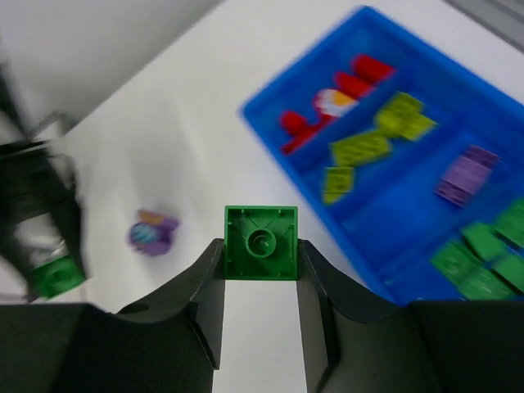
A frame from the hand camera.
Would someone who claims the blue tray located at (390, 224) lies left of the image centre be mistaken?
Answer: Yes.
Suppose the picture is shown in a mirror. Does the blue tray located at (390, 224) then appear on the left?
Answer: Yes.
